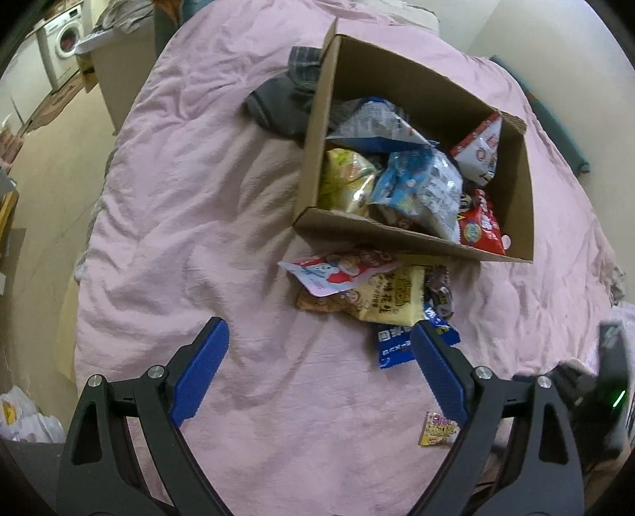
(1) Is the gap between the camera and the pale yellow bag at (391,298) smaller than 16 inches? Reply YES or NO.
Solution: YES.
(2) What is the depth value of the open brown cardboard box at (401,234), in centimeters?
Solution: 17.5
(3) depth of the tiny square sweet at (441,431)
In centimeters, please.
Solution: 17.7
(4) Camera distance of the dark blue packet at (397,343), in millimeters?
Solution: 196
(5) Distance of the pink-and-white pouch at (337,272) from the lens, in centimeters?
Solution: 19.6
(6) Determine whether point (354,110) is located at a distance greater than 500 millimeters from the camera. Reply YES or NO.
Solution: NO.
